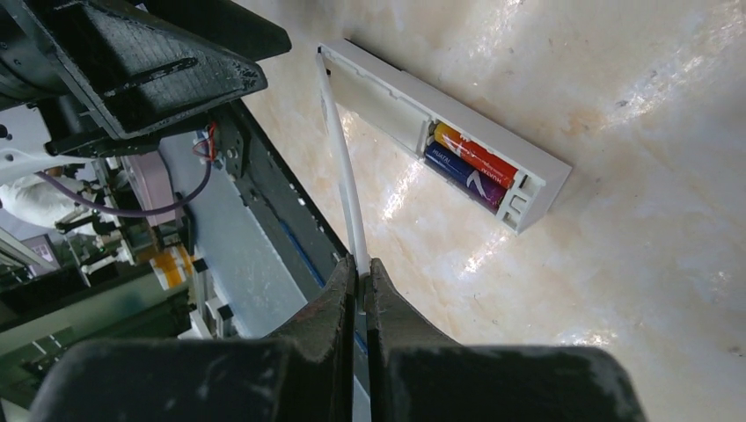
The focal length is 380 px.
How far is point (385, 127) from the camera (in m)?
0.198
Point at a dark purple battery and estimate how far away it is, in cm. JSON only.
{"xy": [486, 188], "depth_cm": 16.2}
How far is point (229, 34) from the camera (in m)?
0.239
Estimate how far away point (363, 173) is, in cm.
26.9
